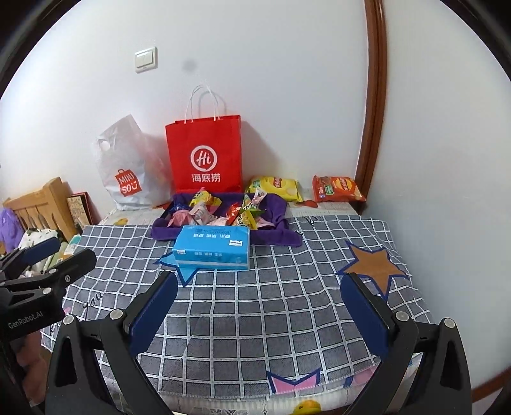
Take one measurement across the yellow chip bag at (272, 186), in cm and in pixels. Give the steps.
Actual size ≈ 16.6 cm
Opposite edges: (250, 181), (298, 192)
Size in the image = √((298 - 250)² + (192 - 181)²) = 49 px
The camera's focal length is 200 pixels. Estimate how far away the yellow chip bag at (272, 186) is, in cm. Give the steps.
Distance from the camera = focal length × actual size / size in the image = 200 × 16.6 / 49 = 67.8 cm
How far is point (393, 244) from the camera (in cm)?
50.0
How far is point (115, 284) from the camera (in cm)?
32.2
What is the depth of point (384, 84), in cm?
45.8
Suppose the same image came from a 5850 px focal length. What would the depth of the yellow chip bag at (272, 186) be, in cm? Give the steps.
Distance from the camera = focal length × actual size / size in the image = 5850 × 16.6 / 49 = 1981.8 cm
